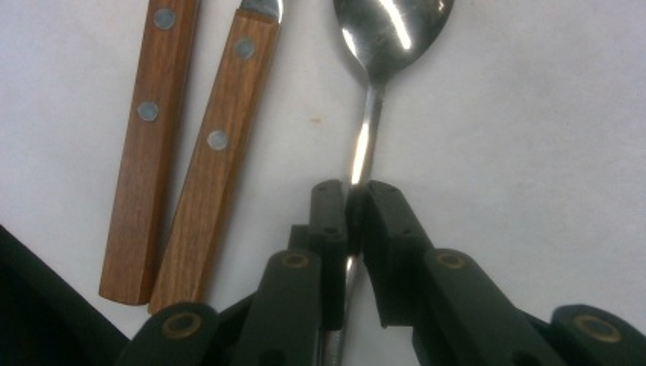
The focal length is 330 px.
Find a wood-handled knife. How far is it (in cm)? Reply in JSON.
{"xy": [224, 130], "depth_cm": 9.7}
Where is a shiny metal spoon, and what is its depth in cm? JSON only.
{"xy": [390, 28], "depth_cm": 8.1}
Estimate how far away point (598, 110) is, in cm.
10.6
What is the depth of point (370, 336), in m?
0.115
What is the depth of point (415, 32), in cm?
8.1
